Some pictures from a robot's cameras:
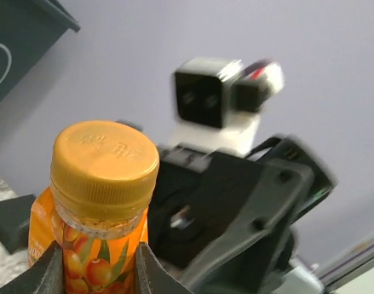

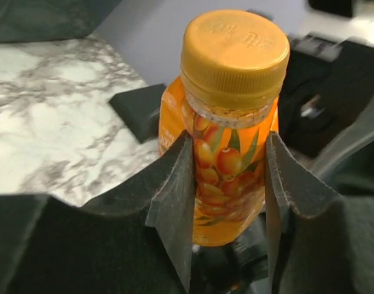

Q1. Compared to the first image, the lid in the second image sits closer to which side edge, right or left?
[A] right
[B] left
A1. A

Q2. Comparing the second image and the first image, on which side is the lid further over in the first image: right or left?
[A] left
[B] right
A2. A

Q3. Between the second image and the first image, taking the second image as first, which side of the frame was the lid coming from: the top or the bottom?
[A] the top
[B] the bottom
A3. A

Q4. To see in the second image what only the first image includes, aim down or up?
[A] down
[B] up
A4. B

